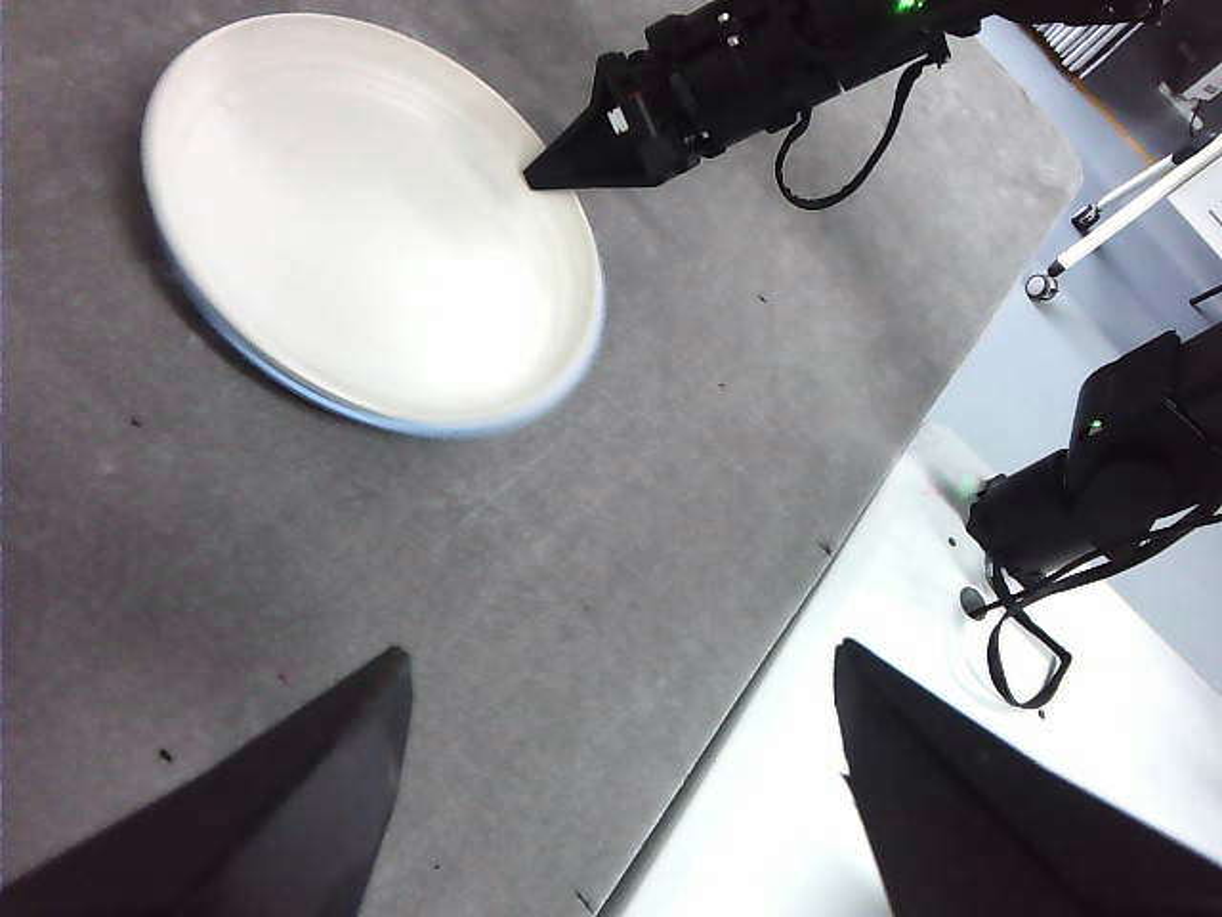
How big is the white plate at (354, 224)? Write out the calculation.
Real size ≈ 21.7 cm
Opposite edges: (192, 46), (551, 406)
Size in the image = sqrt((551 - 192)^2 + (406 - 46)^2) = 508 px
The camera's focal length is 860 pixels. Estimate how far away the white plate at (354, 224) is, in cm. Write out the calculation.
Depth = focal length * real size / size in the image = 860 * 21.7 / 508 = 36.7 cm
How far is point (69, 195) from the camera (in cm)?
35.0
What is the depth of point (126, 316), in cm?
34.0
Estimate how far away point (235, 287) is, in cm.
35.8
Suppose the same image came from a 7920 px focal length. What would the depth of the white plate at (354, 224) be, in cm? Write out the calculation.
Depth = focal length * real size / size in the image = 7920 * 21.7 / 508 = 338.3 cm
